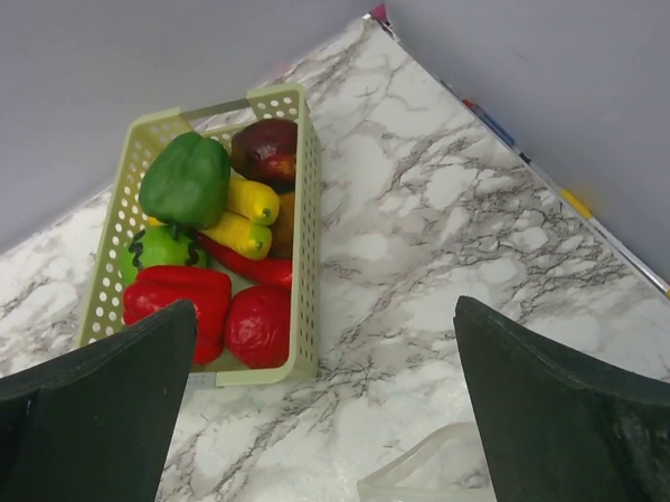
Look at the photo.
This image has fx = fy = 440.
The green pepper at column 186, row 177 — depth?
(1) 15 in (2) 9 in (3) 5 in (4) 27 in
(1) 15 in
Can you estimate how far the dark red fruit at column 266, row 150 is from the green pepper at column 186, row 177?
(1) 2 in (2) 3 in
(2) 3 in
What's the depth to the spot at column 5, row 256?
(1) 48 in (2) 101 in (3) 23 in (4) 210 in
(3) 23 in
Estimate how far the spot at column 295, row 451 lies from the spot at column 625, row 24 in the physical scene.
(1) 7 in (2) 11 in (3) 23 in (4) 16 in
(4) 16 in
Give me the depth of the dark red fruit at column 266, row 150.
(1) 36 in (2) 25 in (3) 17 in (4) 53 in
(3) 17 in
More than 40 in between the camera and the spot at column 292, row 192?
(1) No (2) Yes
(1) No
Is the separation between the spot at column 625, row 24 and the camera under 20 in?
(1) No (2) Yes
(2) Yes
